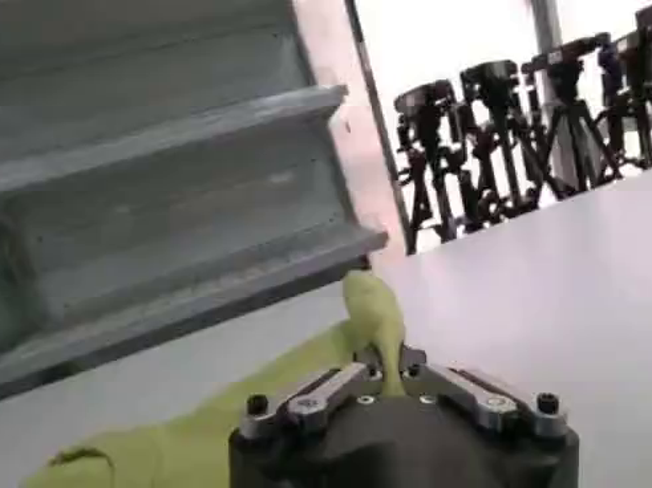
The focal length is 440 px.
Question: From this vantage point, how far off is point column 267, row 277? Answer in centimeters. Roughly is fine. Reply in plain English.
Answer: Relative to the camera, point column 267, row 277 sits at a depth of 103 centimeters.

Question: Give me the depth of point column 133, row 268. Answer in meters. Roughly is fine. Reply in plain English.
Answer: The distance from the camera to point column 133, row 268 is 1.31 meters.

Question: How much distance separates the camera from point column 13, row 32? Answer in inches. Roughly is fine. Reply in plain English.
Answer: The camera sees point column 13, row 32 at a depth of 42 inches.

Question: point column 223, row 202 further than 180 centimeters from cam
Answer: No.

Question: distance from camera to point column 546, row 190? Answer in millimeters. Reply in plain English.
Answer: The range from the camera to point column 546, row 190 is 1505 millimeters.

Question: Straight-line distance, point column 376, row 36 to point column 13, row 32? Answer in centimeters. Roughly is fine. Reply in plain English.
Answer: Measured point to point, point column 376, row 36 and point column 13, row 32 are 109 centimeters apart.

